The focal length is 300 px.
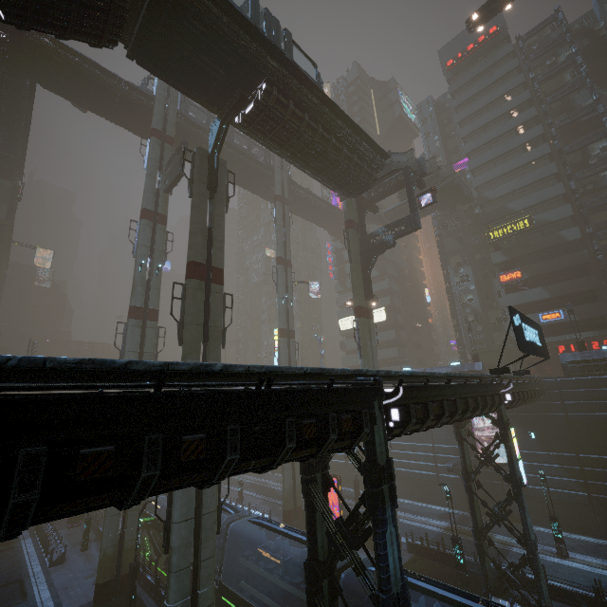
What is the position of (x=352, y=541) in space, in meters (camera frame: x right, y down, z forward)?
(1.38, 6.70, 8.56)

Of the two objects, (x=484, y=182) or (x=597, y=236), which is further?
(x=484, y=182)

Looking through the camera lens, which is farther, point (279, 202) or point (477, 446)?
point (279, 202)

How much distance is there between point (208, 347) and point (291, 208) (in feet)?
124

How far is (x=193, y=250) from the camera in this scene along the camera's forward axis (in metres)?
17.2

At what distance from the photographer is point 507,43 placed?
44156mm

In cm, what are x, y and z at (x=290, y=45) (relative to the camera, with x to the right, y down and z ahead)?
(-78, -1577, 1852)

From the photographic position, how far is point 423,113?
2120 inches

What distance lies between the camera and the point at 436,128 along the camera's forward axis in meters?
51.4

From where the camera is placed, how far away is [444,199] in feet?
146

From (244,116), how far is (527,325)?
19.8 metres

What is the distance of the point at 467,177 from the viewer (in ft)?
157

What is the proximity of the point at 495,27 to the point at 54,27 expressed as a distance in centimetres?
5896

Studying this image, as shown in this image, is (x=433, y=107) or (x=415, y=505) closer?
(x=415, y=505)

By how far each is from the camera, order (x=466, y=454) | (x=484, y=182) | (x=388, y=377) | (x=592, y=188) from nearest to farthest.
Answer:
(x=388, y=377) < (x=466, y=454) < (x=592, y=188) < (x=484, y=182)

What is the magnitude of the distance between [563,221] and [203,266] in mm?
41821

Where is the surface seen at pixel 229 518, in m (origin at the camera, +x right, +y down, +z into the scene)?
(-4.86, 14.19, 20.05)

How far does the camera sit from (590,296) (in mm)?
33250

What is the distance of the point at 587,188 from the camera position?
121ft

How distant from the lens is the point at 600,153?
36.8 metres

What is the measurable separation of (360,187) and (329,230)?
107ft

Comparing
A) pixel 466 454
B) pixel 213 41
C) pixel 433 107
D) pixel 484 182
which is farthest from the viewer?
pixel 433 107

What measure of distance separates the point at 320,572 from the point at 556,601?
17.7 meters
